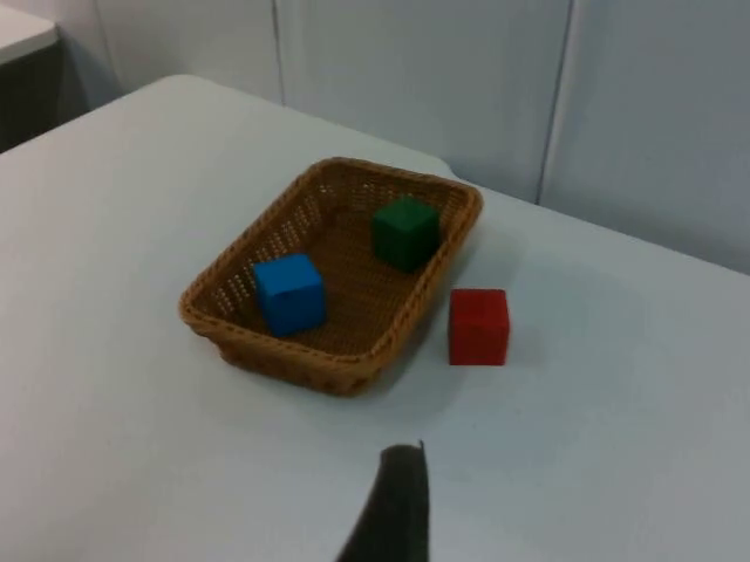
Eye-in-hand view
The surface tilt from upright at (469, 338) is 2°.
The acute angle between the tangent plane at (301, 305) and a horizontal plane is 89°.
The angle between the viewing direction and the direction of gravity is 50°.
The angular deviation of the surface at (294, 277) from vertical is 89°.
